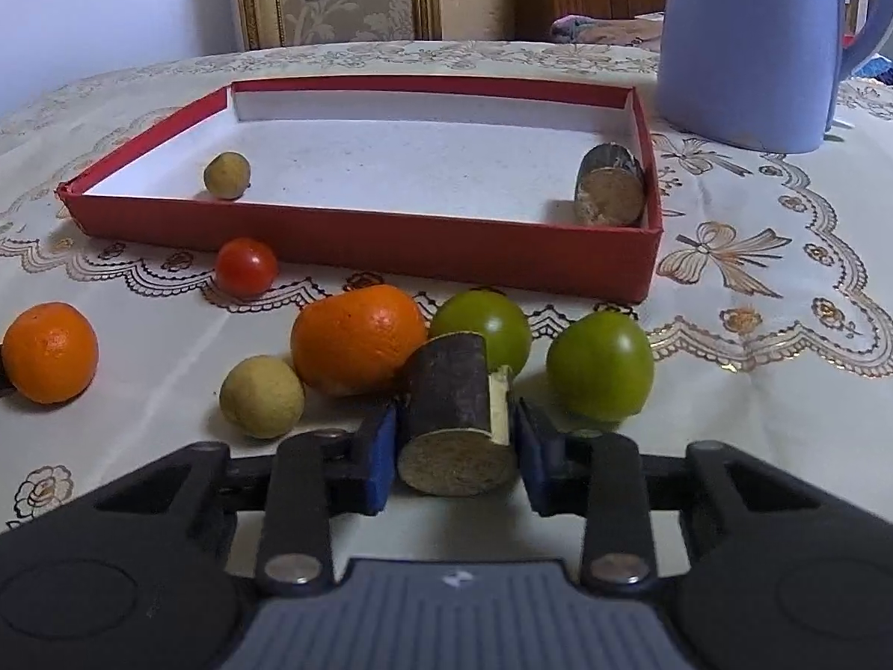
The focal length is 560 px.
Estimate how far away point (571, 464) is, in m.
0.097
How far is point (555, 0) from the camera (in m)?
1.131
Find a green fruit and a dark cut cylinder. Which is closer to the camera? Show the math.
Green fruit: at (603, 360), depth ≈ 16.1 cm
Dark cut cylinder: at (457, 452), depth ≈ 12.4 cm
Depths: 12.4 < 16.1
Closer: dark cut cylinder
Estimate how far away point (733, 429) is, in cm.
16.2
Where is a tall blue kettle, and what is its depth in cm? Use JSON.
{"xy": [752, 57], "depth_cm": 33.7}
